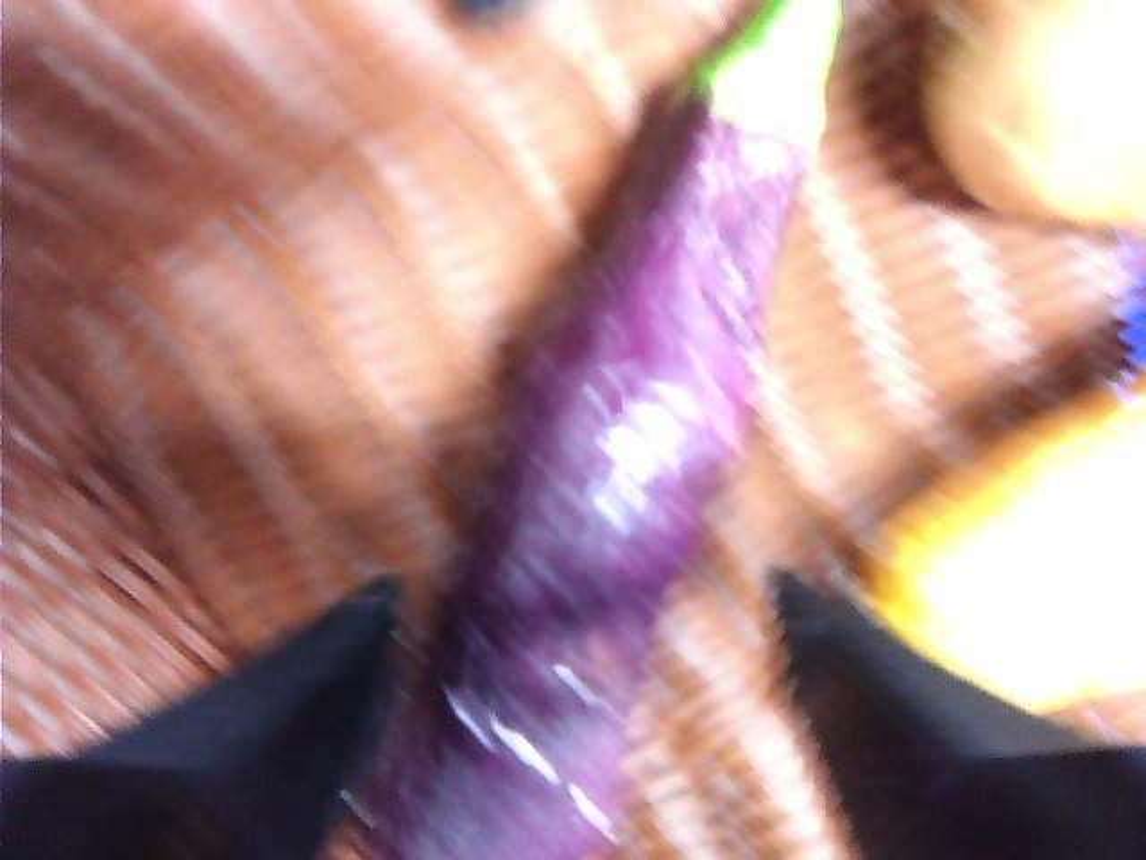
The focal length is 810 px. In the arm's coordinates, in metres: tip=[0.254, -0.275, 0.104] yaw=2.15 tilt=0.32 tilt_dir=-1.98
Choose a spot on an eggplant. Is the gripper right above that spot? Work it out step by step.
Eggplant: at (627, 450)
Spot straight below the gripper: (597, 578)
Offset right in the image ≈ 0.005 m
Offset up in the image ≈ 0.022 m
Image right, in the arm's axes = (cos(yaw), sin(yaw)) = (cos(2.15), sin(2.15)) = (-0.547, 0.837)
Image up, in the arm's axes = (-sin(yaw), cos(yaw)) = (-0.837, -0.547)
Move = offset right · image right + offset up · image up = 0.005 · (-0.547, 0.837) + 0.022 · (-0.837, -0.547) = (-0.021, -0.008) m
Goal = tip + move = (0.254, -0.275) + (-0.021, -0.008) = (0.233, -0.283) m
Length of the move = √((-0.021)² + (-0.008)²) = 0.022 m
Lined up (within 0.02 m)? 0.022 ≥ 0.02, so no
